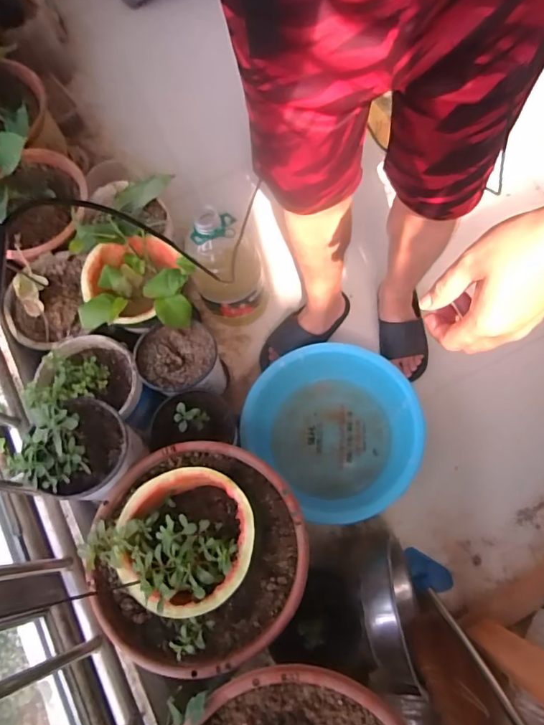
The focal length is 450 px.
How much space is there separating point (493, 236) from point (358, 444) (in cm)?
73.3

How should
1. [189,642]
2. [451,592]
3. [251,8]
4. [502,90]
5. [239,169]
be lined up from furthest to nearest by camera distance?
[239,169] > [451,592] > [189,642] > [502,90] > [251,8]

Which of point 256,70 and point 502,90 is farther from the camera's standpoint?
point 256,70

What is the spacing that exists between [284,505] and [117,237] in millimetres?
613

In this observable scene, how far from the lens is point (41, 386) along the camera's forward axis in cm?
93.9

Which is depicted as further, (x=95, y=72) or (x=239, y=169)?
(x=95, y=72)

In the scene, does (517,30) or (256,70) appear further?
(256,70)

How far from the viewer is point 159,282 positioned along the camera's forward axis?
0.896 m

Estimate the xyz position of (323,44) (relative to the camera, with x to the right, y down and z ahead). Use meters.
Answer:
(0.054, -0.310, 0.479)

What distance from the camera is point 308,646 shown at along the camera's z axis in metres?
0.679

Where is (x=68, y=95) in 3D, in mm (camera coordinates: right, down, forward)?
(-556, -731, 1405)

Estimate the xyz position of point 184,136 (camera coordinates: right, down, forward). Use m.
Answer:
(-0.246, -0.650, 1.434)

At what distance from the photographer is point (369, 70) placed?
1.620 feet

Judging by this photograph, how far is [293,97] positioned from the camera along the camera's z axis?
0.536 metres

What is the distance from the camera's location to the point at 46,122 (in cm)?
122.1

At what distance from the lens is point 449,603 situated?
0.842 m

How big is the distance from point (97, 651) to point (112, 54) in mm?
1658

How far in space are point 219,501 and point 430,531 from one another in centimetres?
47.1

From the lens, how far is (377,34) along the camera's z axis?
466 mm

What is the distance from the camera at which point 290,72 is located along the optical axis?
515mm

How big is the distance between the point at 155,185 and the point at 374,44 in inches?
27.11

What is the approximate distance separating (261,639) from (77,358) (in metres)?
0.652

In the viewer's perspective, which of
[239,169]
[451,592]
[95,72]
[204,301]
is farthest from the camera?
[95,72]
